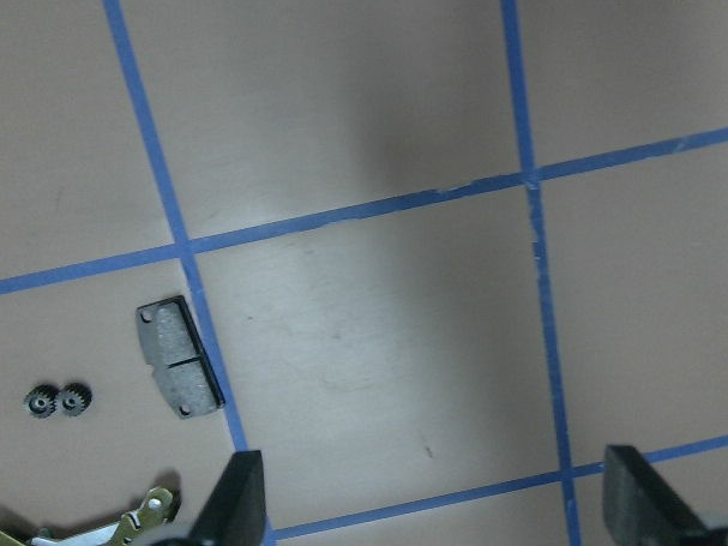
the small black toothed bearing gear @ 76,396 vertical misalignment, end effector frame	down by 6.5 cm
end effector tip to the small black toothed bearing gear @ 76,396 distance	33.1 cm
